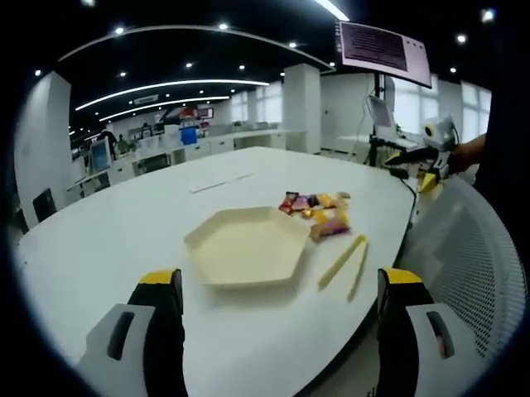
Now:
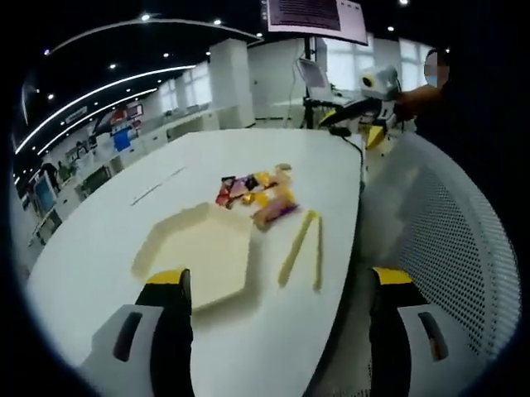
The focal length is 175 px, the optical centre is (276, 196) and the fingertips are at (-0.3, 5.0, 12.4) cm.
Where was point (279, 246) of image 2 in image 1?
[327, 257]
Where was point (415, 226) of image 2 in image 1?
[450, 267]
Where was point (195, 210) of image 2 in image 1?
[257, 210]
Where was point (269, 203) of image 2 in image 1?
[326, 221]
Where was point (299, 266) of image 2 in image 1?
[340, 278]
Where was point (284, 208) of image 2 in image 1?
[338, 228]
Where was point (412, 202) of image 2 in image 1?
[451, 245]
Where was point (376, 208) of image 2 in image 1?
[419, 247]
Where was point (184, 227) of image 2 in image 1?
[244, 221]
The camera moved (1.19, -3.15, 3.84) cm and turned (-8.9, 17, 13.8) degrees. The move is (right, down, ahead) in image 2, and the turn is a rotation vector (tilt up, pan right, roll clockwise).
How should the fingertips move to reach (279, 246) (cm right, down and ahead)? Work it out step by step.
Match in image 1: (327, 257)
Lens distortion: too large to triangulate
Estimated depth ≈ 26.1 cm
Right of the camera = (x − centre x) × depth / focal length = (279 − 276) × 26.1 / 175 = 0.4 cm
Down from the camera = (y − centre y) × depth / focal length = (246 − 196) × 26.1 / 175 = 7.5 cm
From the fingertips = (right, down, depth) − fingertips = (0.4, 7.5, 26.1) − (-0.3, 5.0, 12.4) = (0.7, 2.5, 13.7) cm
If I closed now, would that point be between the fingertips? no
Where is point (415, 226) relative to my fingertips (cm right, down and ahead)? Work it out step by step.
Match in image 1: (450, 267)
Lens distortion: too large to triangulate
Estimated depth ≈ 18.1 cm
Right of the camera ≈ 18.9 cm
Down from the camera ≈ 4.0 cm
From the fingertips = (right, down, depth) − fingertips = (18.9, 4.0, 18.1) − (-0.3, 5.0, 12.4) = (19.2, -1.0, 5.7) cm
If I closed now, would that point be between the fingertips? no
